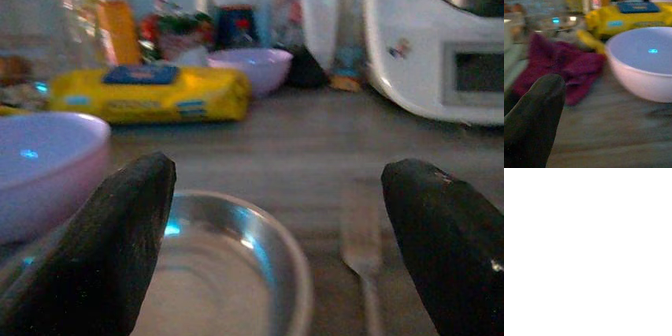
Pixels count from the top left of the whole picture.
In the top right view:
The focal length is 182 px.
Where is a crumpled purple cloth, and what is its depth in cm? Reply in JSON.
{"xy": [558, 68], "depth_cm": 24.0}
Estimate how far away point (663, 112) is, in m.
0.20
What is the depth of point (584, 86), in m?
0.23
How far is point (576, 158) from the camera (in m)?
0.16
